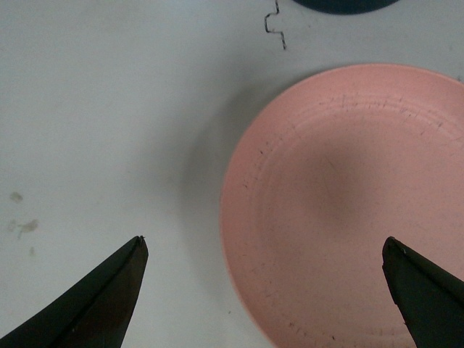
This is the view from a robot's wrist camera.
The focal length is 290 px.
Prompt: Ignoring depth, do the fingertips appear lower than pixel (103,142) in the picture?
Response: Yes.

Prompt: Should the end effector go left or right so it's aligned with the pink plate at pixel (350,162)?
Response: The pink plate lies to the gripper's right.

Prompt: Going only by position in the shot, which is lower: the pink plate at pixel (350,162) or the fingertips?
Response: In the shot, the fingertips appear lower than the pink plate at pixel (350,162).

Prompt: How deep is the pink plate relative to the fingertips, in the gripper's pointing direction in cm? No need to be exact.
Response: The approach-axis offset between the TCP and the pink plate is 13 cm.

